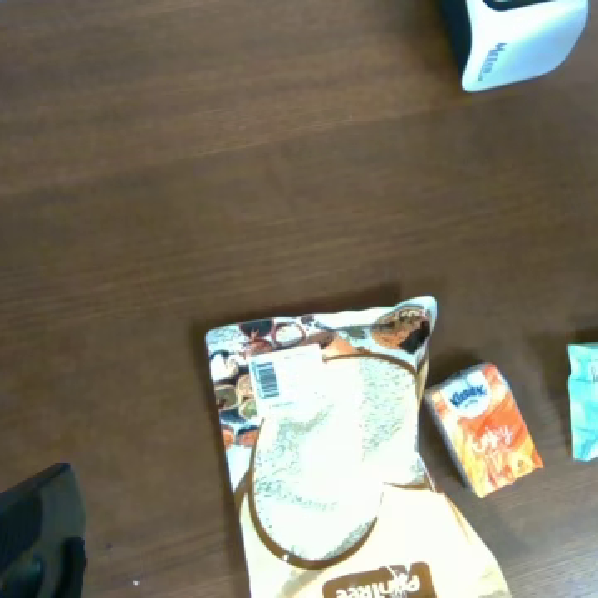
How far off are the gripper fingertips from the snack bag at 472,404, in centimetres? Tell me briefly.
27 centimeters away.
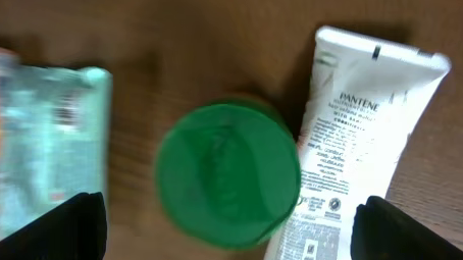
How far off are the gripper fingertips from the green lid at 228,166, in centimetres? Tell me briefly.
5 centimeters away.
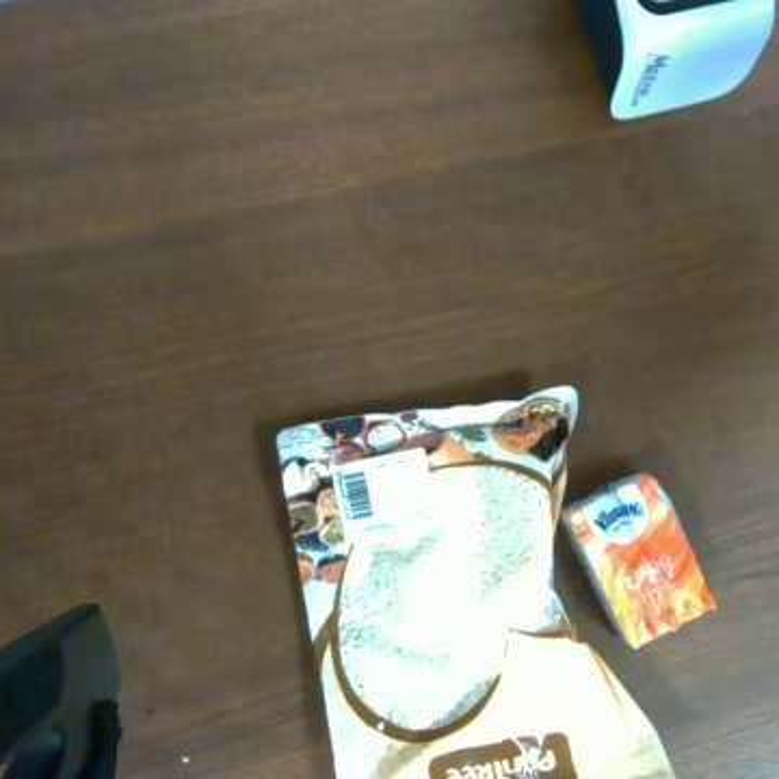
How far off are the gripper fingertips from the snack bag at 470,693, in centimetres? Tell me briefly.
27 centimeters away.
